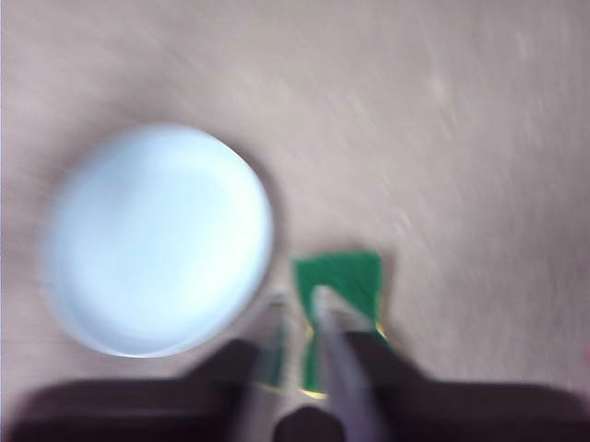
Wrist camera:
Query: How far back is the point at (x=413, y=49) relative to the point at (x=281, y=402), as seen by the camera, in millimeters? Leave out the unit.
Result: 89
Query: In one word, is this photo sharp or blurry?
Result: Blurry
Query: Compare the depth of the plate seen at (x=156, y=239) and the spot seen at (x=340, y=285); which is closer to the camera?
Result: spot seen at (x=340, y=285)
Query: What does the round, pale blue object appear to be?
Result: A plate or shallow dish
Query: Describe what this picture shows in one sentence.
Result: A dark gripper reaches toward a green item with yellowish edges beside a round, pale blue dish on a grey-brown surface.
